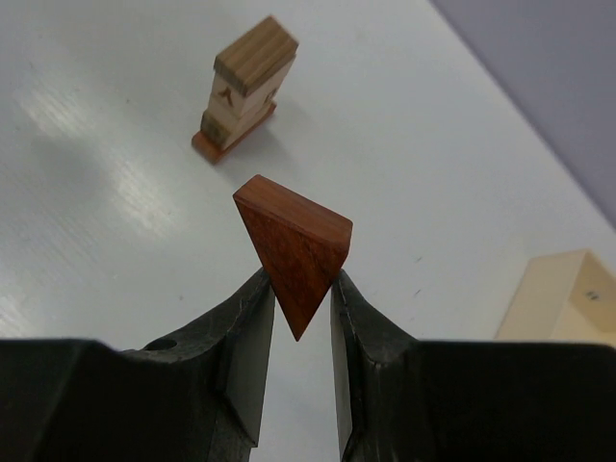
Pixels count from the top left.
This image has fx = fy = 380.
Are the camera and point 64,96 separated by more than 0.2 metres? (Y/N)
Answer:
Y
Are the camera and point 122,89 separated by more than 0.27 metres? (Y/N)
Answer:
Y
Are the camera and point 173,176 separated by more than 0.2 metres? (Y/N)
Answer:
Y
